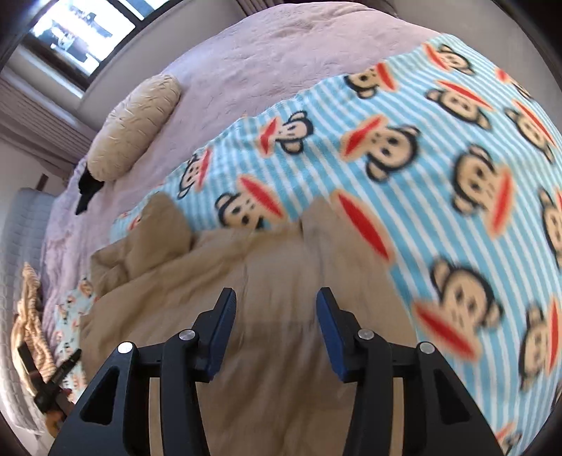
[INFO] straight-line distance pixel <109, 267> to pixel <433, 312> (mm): 398
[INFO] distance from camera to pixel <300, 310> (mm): 133
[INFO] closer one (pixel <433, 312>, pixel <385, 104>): pixel <433, 312>
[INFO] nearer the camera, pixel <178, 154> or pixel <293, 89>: pixel <293, 89>
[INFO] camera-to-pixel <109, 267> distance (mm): 255
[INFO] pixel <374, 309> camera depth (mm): 118
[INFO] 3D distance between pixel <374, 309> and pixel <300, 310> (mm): 47
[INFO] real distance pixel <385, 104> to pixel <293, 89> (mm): 145
